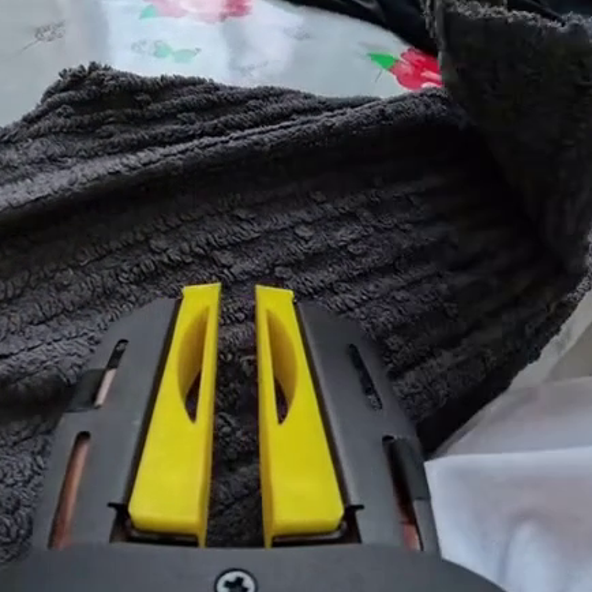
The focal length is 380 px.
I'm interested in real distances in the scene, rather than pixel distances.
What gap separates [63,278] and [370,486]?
0.187m

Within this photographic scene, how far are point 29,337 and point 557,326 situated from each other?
0.397m

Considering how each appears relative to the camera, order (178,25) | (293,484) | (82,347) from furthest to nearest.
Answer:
(178,25), (82,347), (293,484)

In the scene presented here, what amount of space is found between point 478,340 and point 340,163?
16.2 centimetres

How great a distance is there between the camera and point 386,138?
0.293 metres

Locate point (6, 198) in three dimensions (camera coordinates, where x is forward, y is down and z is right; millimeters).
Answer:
(163, -53, -154)

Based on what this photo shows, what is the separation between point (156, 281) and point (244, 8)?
374 mm

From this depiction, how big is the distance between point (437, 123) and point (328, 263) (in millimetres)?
189

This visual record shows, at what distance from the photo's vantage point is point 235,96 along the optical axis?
0.253 metres

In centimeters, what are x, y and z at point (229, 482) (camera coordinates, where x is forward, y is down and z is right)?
(17.0, 9.0, -3.0)

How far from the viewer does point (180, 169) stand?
0.677 feet

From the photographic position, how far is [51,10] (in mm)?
287

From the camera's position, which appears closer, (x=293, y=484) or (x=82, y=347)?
(x=293, y=484)

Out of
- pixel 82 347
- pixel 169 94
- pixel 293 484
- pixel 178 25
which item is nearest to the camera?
pixel 293 484

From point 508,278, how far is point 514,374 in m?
0.076

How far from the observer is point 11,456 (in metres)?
0.142

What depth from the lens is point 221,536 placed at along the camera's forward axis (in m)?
0.160

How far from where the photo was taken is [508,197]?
1.082 ft

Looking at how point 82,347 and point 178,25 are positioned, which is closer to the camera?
point 82,347

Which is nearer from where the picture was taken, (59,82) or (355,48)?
(59,82)

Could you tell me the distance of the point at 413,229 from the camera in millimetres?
277

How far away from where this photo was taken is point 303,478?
6.9 cm

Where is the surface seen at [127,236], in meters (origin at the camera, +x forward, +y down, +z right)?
(0.203, -0.034, -0.096)
